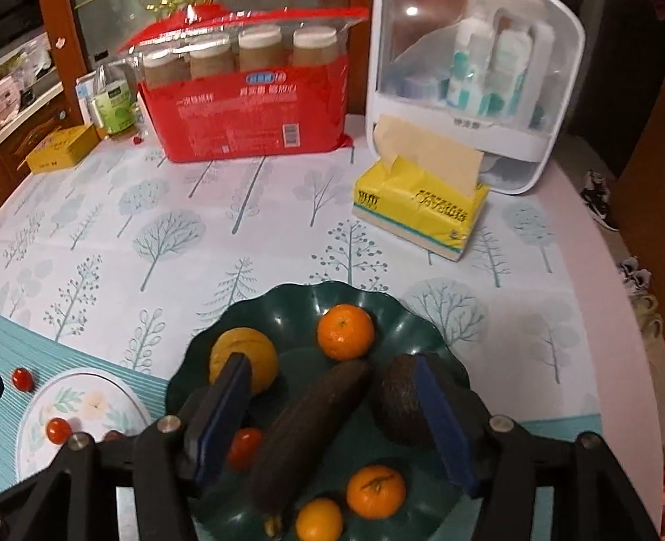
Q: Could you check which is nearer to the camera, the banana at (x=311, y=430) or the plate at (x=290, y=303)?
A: The banana
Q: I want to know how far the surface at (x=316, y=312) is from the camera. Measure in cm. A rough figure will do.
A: 28 cm
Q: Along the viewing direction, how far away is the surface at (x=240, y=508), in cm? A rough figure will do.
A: 19 cm
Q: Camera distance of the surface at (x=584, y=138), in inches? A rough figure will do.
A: 84 in
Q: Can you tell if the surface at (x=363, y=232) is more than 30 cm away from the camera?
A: Yes
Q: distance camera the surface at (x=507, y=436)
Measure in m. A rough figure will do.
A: 0.07 m
